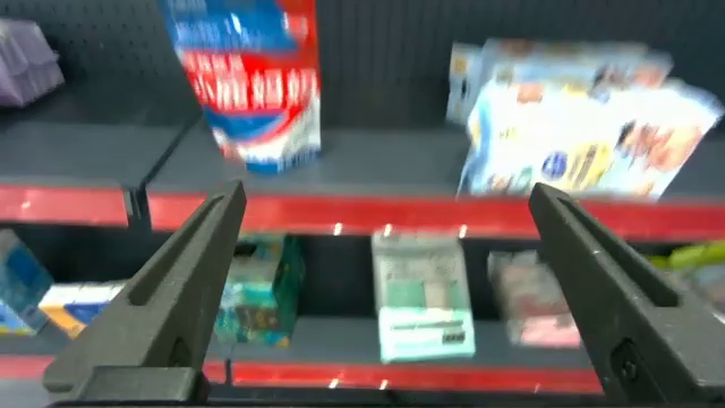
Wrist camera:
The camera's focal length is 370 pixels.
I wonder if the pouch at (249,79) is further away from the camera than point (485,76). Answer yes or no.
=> No
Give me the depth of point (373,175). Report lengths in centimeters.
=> ~42.8 cm
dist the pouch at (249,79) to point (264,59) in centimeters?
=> ~2.6 cm
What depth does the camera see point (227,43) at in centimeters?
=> ~35.0 cm
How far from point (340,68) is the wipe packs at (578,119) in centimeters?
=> ~37.7 cm
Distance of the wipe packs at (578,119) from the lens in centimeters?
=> ~34.8 cm
